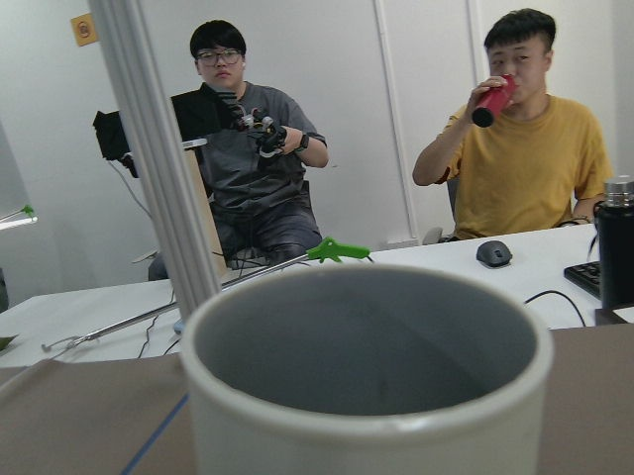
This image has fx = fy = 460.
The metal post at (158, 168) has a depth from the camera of 60 centimeters.
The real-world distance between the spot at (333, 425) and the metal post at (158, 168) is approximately 59 centimeters.
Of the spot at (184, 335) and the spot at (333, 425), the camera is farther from the spot at (184, 335).
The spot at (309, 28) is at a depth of 229 centimeters.
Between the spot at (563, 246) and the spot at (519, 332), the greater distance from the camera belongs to the spot at (563, 246).
